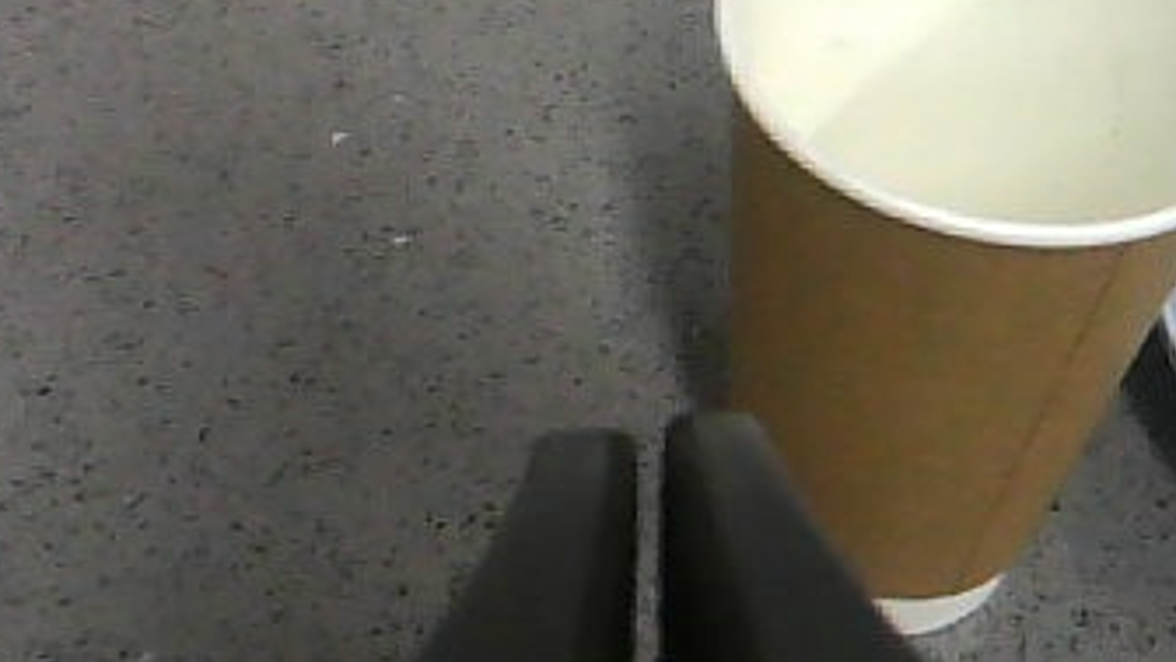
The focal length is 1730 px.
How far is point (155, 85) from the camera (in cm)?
43.5
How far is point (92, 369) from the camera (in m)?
0.370
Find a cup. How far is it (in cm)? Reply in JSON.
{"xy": [1006, 89], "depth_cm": 31.6}
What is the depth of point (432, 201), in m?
0.411
